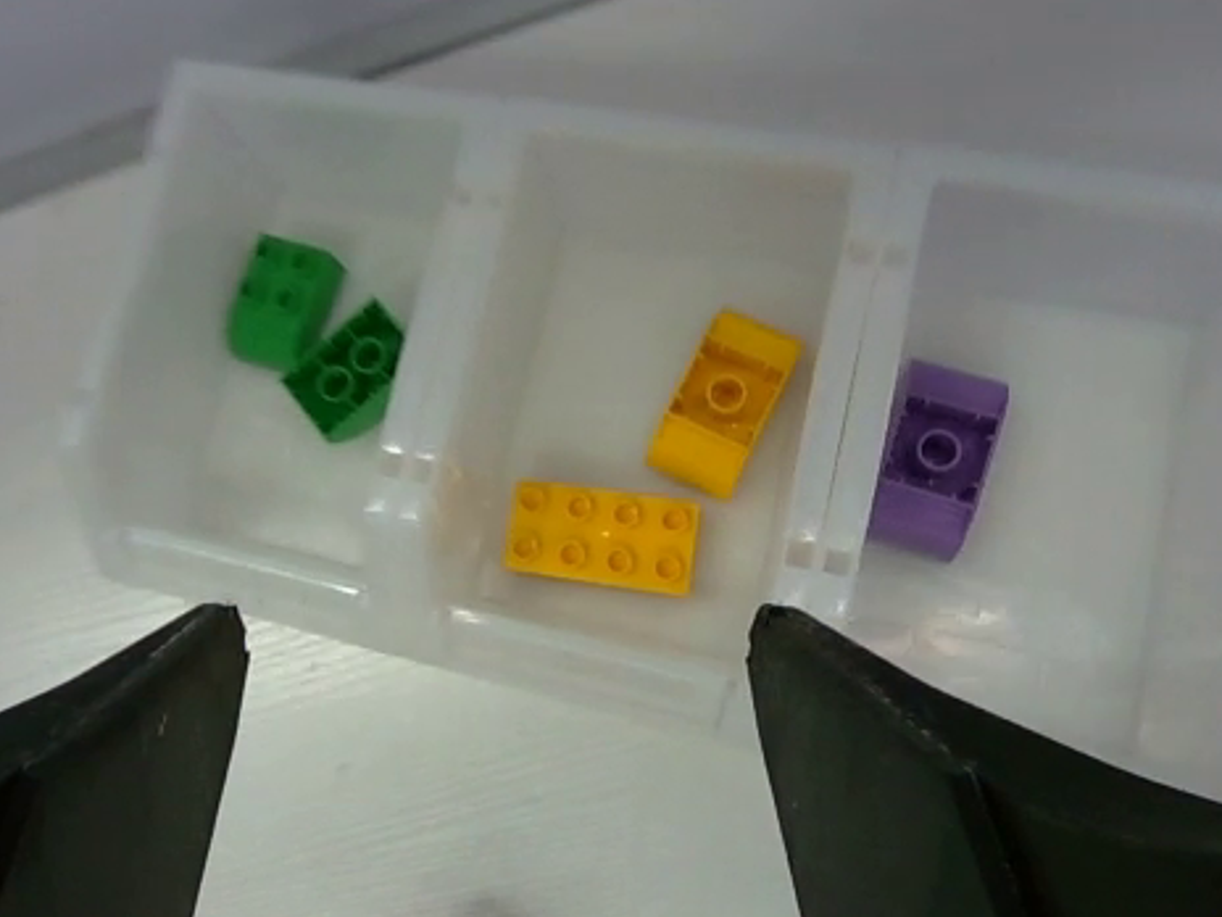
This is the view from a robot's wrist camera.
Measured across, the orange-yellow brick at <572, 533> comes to 3 centimeters.
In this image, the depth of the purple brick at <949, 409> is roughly 33 centimeters.
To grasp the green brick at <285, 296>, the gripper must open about 3 centimeters.
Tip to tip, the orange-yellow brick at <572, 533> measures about 6 centimeters.
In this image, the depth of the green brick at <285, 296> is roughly 39 centimeters.
